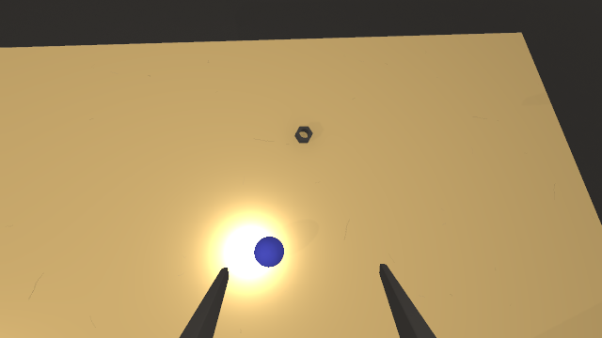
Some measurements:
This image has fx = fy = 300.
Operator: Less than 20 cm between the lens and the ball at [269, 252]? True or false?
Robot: false
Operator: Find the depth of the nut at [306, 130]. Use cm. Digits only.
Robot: 31.6
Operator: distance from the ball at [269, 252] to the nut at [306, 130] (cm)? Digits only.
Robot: 13.2
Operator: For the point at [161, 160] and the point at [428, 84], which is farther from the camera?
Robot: point at [428, 84]
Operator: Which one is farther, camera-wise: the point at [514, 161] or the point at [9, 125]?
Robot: point at [514, 161]
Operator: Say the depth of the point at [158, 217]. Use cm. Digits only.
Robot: 27.1
